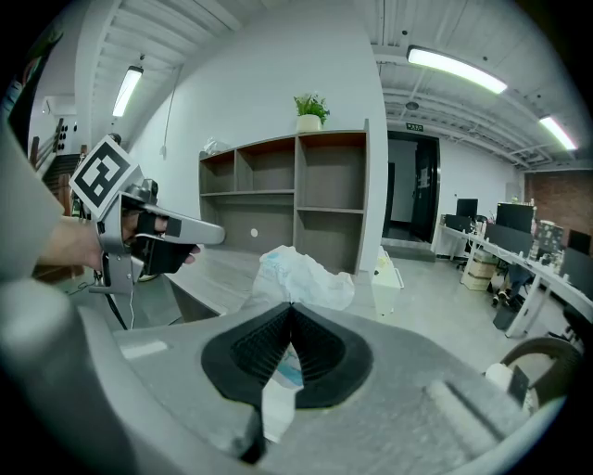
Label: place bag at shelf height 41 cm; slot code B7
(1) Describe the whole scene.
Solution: A gripper with dark jaws is in front of a pale plastic bag, near a grey shelf unit with a green potted plant on top. On the left, a hand holds another device with a black and white marker on it. On the right, desks with monitors stand in a bright room with strip lights on the ceiling.
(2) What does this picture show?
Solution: A wide fisheye view of an office, with gripper jaws in the foreground and a crumpled, pale plastic bag just beyond them.
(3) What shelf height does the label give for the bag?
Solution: 41 cm
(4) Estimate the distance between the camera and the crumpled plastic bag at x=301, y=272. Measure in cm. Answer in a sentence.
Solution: As far as I can tell, the crumpled plastic bag at x=301, y=272 is 12.8 centimetres from the camera.
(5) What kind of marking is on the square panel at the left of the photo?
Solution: A black and white square marker pattern
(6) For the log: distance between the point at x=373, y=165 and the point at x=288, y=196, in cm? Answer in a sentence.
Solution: The point at x=288, y=196 lies at a distance from the point at x=373, y=165 of about 39.4 centimetres.
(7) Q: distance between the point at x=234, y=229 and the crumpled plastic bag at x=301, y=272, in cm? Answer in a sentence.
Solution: Taking depth into account, the point at x=234, y=229 and the crumpled plastic bag at x=301, y=272 are 79.7 centimetres apart.
